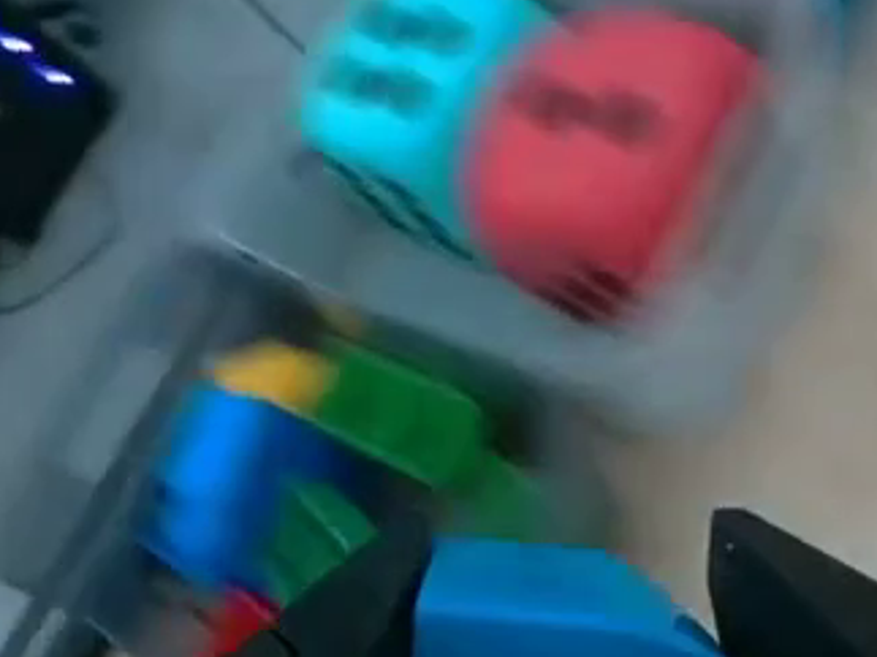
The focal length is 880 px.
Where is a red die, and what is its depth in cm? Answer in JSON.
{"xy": [623, 96], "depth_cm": 25.5}
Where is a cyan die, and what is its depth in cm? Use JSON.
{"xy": [405, 63], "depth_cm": 30.4}
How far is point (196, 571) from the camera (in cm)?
29.5
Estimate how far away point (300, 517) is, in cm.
29.2
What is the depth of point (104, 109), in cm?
224.1
